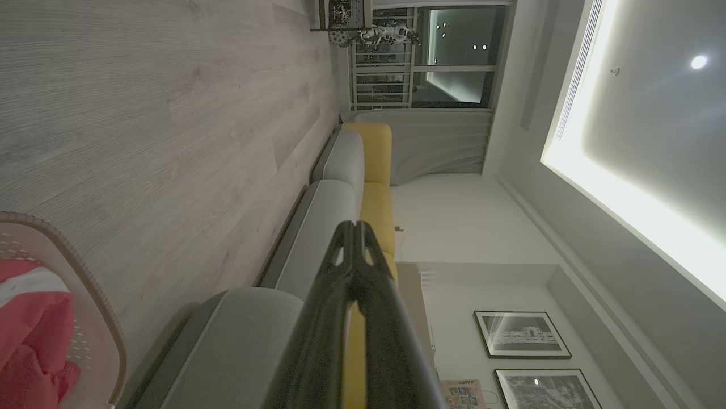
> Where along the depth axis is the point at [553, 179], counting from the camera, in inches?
I'd estimate 121.4 in.
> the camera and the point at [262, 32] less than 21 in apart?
No
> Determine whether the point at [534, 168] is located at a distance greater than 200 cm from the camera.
Yes
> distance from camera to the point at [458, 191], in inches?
The camera is 147.1 in from the point at [458, 191].
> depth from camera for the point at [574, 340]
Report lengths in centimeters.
213.4 cm or so.
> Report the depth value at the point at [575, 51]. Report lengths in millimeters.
Looks like 2771 mm.
